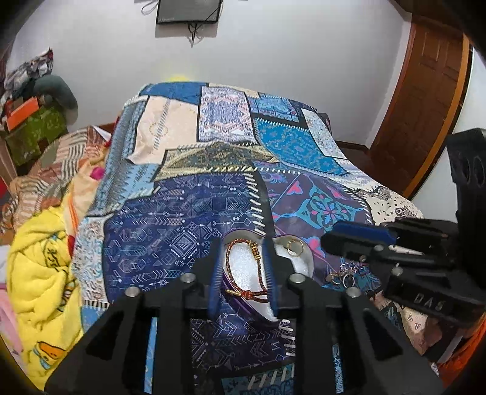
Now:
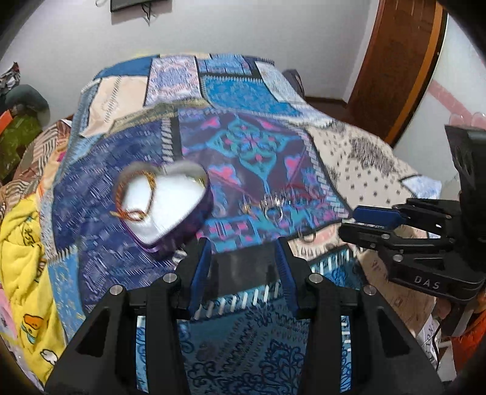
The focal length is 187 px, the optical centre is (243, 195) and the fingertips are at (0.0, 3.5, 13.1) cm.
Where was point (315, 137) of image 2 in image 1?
[372, 207]
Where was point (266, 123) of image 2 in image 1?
[334, 191]
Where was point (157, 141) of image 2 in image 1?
[246, 202]
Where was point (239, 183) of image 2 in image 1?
[323, 254]
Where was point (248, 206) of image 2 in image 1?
[331, 276]
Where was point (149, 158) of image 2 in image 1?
[238, 219]
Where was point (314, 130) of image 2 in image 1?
[369, 198]
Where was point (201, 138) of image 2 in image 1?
[289, 206]
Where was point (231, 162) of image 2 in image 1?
[317, 234]
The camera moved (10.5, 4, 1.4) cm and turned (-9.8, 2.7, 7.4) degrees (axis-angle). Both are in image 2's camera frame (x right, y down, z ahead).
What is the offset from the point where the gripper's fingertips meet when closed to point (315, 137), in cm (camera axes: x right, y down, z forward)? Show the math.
In image 1: (372, 207)
Lens distortion: too large to triangulate
Depth by eye: about 28.3 cm
Right of the camera: about 11.9 cm
Down from the camera: about -9.7 cm
From the fingertips = (right, down, depth) - fingertips = (11.9, -9.7, 28.3) - (0.0, 3.5, 13.1) = (11.9, -13.2, 15.2) cm
Between the fingers? no
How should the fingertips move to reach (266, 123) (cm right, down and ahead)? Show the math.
In image 1: (334, 191)
Lens distortion: too large to triangulate
Depth by eye: about 29.3 cm
Right of the camera: about 3.8 cm
Down from the camera: about -12.0 cm
From the fingertips = (right, down, depth) - fingertips = (3.8, -12.0, 29.3) - (0.0, 3.5, 13.1) = (3.8, -15.5, 16.2) cm
Between the fingers? no
